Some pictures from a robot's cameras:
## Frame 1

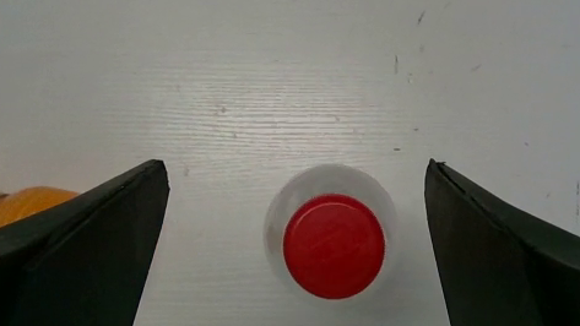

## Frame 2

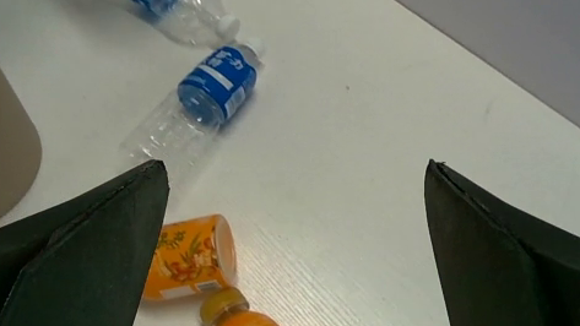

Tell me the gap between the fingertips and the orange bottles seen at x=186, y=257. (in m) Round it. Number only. 0.28
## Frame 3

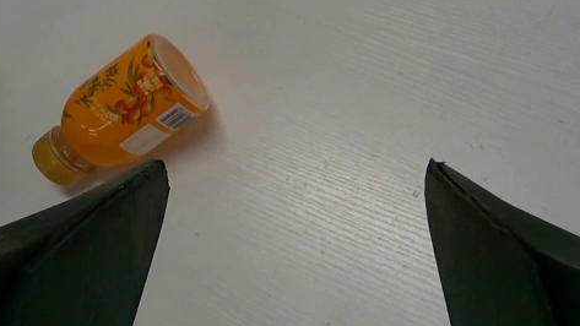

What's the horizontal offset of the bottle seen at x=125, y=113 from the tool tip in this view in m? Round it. left: 0.11
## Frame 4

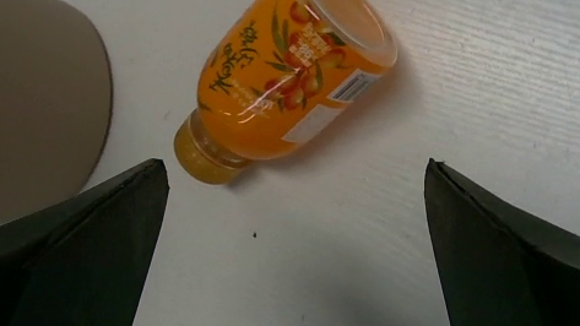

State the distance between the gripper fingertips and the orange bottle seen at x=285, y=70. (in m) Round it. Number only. 0.06
